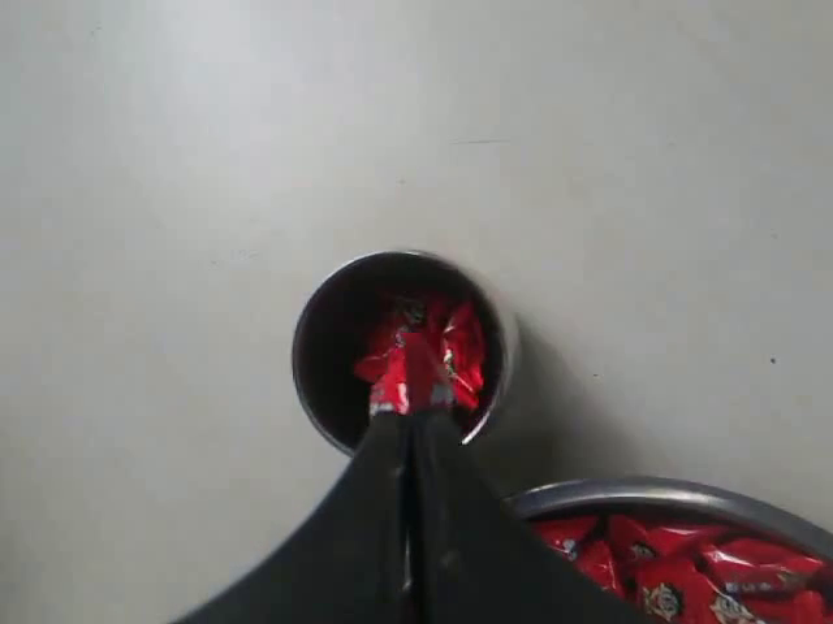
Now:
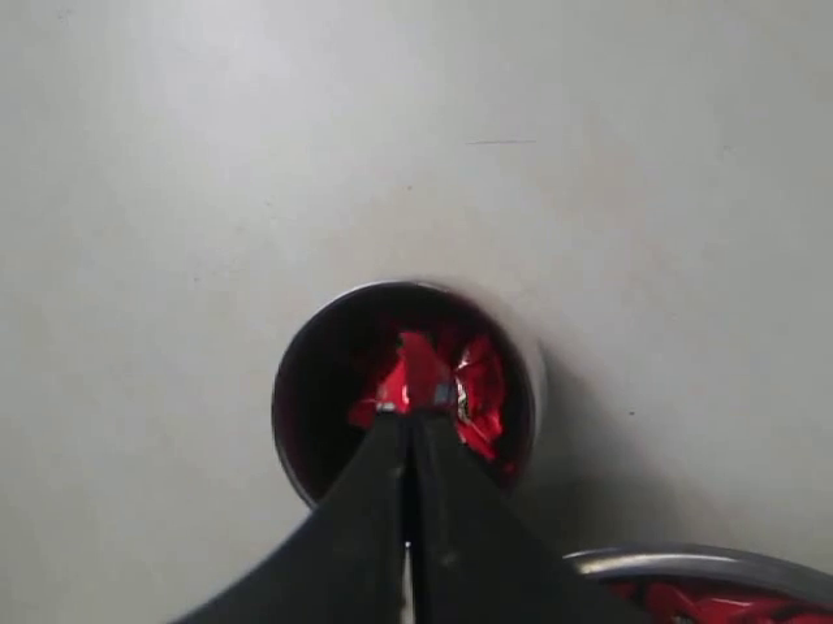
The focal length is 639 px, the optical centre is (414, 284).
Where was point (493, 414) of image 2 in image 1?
[476, 369]
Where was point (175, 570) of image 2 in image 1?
[197, 521]
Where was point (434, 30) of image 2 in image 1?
[423, 43]
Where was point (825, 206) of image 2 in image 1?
[760, 194]
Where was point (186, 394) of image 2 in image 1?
[206, 366]
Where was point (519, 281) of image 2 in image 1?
[499, 262]
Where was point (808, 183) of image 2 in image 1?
[745, 176]
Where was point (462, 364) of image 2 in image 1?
[449, 328]
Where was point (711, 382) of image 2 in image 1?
[663, 347]
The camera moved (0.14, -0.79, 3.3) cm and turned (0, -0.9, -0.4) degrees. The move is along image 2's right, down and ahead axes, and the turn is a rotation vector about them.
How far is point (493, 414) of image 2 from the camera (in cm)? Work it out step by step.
Match in image 1: (476, 369)
Lens distortion: small
With the camera's turn undone = (476, 369) rotated by (0, 0.9, 0.4) degrees = (486, 370)
Parallax in y = 370 − 414 = -44 px
Pixels from centre = 370 − 284 = 86 px
Depth = (focal length × move down − pixels from centre × move ahead) ÷ parallax = (639 × (-0.79) − 86 × 3.3) ÷ (-44) = (-504.81 − 283.8) ÷ (-44) = -788.61 ÷ (-44) = 17.9 cm
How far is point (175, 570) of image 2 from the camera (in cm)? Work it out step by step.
Match in image 1: (197, 521)
Lens distortion: small
With the camera's turn undone = (197, 521) rotated by (0, 0.9, 0.4) degrees = (206, 518)
Parallax in y = 518 − 570 = -52 px
Pixels from centre = 518 − 284 = 234 px
Depth = (focal length × move down − pixels from centre × move ahead) ÷ parallax = (639 × (-0.79) − 234 × 3.3) ÷ (-52) = (-504.81 − 772.2) ÷ (-52) = -1277.01 ÷ (-52) = 24.6 cm
